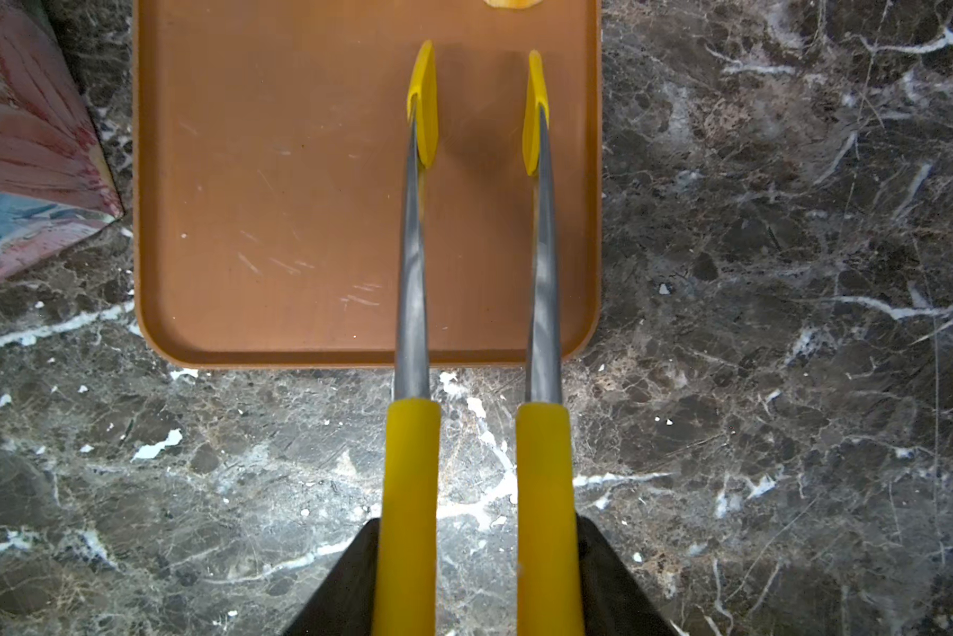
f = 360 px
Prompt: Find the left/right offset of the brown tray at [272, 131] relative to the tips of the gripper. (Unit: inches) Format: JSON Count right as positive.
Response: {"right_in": -4.9}

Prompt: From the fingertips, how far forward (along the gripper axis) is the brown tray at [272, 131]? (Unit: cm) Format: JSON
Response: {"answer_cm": 17.9}

